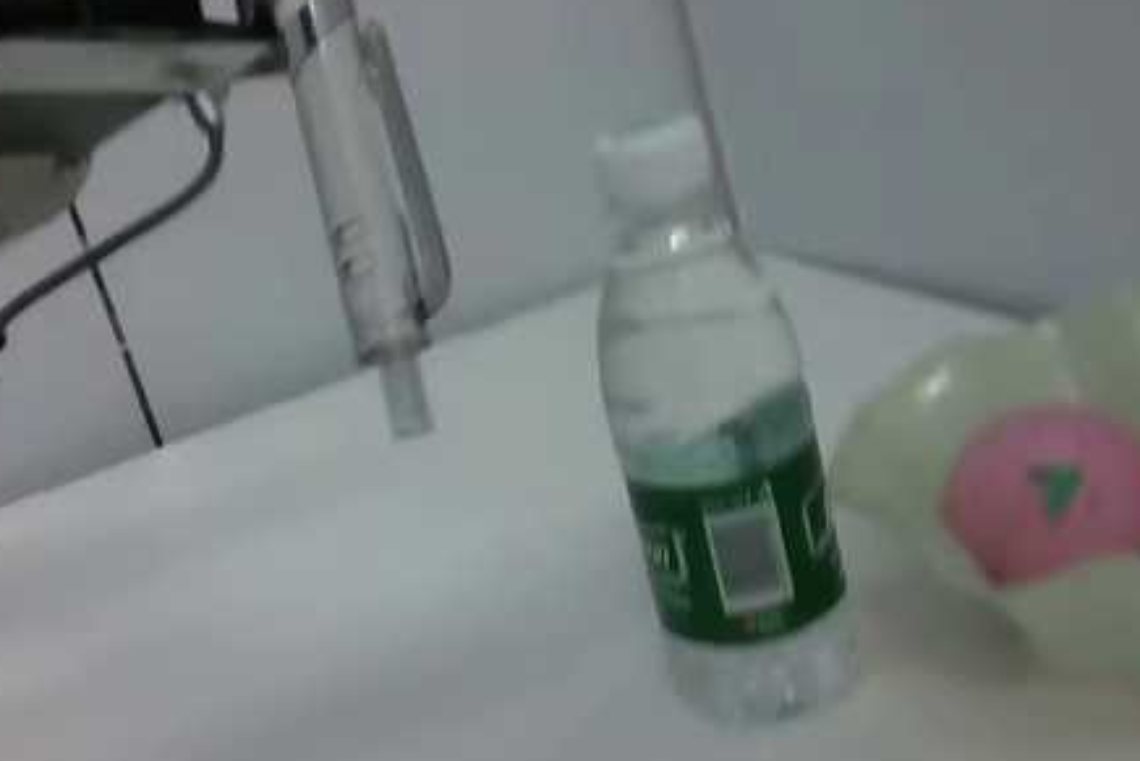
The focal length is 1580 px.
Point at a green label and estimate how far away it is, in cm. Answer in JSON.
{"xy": [741, 555], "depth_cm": 45.1}
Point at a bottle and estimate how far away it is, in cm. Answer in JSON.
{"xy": [699, 359], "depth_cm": 43.9}
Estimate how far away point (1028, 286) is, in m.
0.726
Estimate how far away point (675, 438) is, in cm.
44.4
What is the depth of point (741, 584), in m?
0.454
